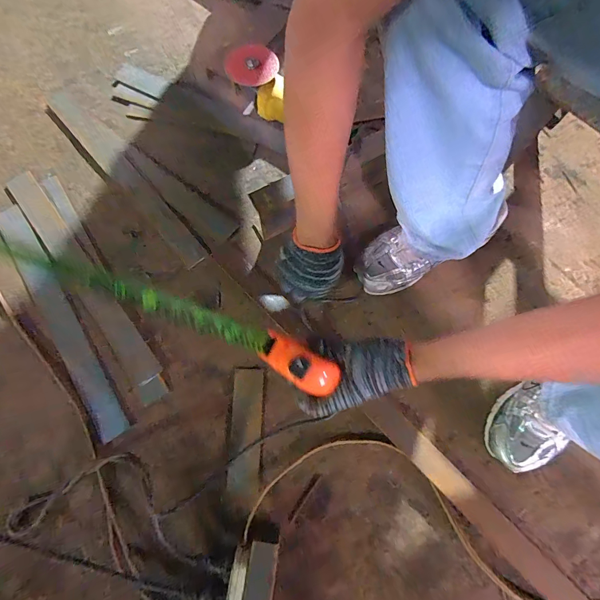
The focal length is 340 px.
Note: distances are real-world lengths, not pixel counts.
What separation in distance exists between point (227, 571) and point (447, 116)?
0.61 metres

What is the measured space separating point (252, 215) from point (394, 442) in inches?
18.69

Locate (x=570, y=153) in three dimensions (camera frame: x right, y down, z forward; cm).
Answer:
(56.6, -30.6, 71.5)

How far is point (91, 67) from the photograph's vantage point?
2.385 ft

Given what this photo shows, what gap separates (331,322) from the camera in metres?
0.61

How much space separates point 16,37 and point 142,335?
2.351ft

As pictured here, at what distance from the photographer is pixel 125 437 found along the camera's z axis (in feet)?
1.76

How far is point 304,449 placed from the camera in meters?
0.54

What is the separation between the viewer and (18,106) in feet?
2.28

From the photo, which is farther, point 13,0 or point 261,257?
point 13,0

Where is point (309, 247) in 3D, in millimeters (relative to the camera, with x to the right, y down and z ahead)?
(12, -68, 436)

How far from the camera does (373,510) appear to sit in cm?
53.3

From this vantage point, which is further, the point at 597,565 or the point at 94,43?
the point at 94,43

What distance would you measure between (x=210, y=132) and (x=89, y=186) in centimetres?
26.0

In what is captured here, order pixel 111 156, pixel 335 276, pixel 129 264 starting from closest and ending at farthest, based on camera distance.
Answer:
pixel 335 276 → pixel 129 264 → pixel 111 156

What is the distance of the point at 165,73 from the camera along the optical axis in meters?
0.75

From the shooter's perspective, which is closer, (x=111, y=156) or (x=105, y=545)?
(x=105, y=545)

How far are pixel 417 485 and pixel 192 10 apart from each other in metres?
1.09

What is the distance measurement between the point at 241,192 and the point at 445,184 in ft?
1.28

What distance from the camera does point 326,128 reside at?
0.32 metres

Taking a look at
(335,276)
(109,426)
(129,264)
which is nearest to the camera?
(335,276)

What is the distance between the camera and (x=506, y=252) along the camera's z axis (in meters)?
0.64

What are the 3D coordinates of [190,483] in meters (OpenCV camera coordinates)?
(-0.166, 0.277, 0.516)
